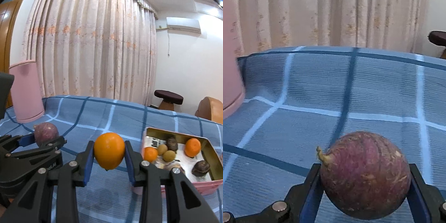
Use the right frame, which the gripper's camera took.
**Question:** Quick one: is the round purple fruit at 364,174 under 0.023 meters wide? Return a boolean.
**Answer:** False

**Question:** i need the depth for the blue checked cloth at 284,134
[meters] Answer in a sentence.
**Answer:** From the lens, the blue checked cloth at 284,134 is about 0.222 meters away.

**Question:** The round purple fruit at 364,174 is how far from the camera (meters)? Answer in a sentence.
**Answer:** Looking through the camera, the round purple fruit at 364,174 is about 0.084 meters away.

